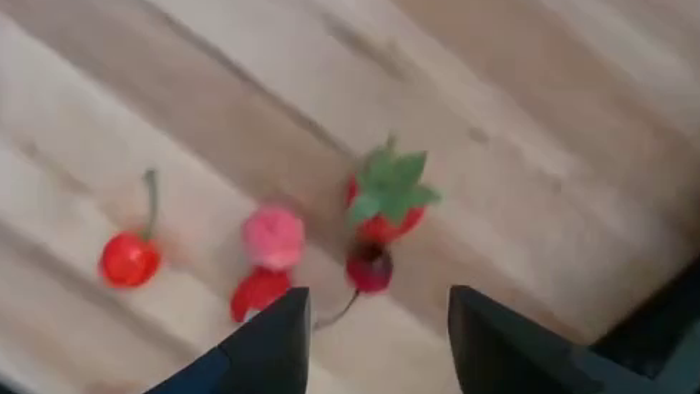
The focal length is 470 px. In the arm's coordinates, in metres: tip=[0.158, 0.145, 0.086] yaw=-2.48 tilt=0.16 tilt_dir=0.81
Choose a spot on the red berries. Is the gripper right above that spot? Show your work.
Red berries: pixel (367, 247)
Spot straight below the gripper: (401, 189)
Offset right in the picture ≈ -0.014 m
Offset up in the picture ≈ -0.031 m
Picture right, in the arm's axes = (cos(yaw), sin(yaw)) = (cos(-2.48), sin(-2.48)) = (-0.789, -0.614)
Picture up, in the arm's axes = (-sin(yaw), cos(yaw)) = (0.614, -0.789)
Move = offset right × picture right + offset up × picture up = -0.014 × (-0.789, -0.614) + (-0.031) × (0.614, -0.789) = (-0.008, 0.033) m
Target = tip + move = (0.158, 0.145) + (-0.008, 0.033) = (0.150, 0.178) m
Distance to move = √((-0.008)² + 0.033²) = 0.034 m
Lined up (within 0.02 m)? 0.034 ≥ 0.02, so no
